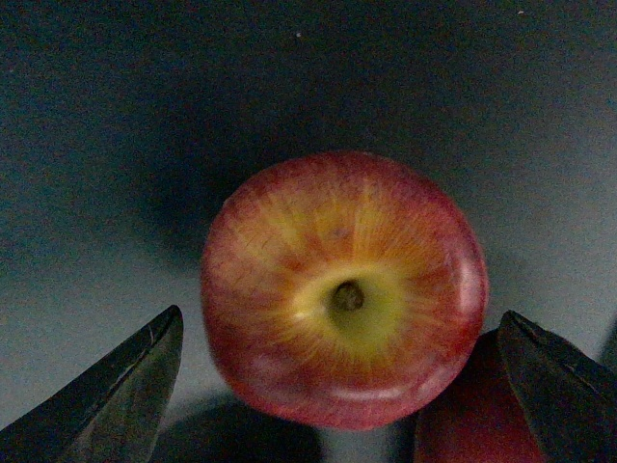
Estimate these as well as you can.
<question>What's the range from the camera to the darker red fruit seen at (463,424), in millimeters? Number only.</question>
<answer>123</answer>
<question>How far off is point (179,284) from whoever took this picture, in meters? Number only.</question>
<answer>0.139</answer>
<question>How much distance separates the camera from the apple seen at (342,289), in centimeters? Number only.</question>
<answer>9.0</answer>
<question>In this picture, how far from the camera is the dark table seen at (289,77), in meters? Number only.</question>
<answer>0.143</answer>
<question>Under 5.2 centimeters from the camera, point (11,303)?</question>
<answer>no</answer>
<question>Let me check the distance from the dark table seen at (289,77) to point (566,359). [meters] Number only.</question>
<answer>0.122</answer>
